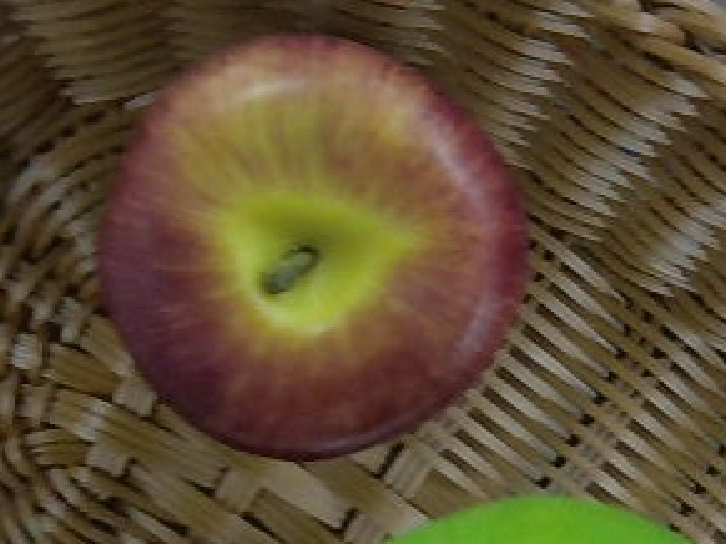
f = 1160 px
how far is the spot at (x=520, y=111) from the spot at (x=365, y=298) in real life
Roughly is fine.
Estimated: 6 centimetres.

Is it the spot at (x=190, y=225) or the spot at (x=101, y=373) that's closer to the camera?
It's the spot at (x=190, y=225).

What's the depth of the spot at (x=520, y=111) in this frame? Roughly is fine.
24 centimetres from the camera.

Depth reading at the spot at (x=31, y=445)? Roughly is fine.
I'd estimate 26 centimetres.

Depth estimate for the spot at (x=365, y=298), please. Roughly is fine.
19 centimetres.

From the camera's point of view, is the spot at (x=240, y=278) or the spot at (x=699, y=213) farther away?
It would be the spot at (x=699, y=213).

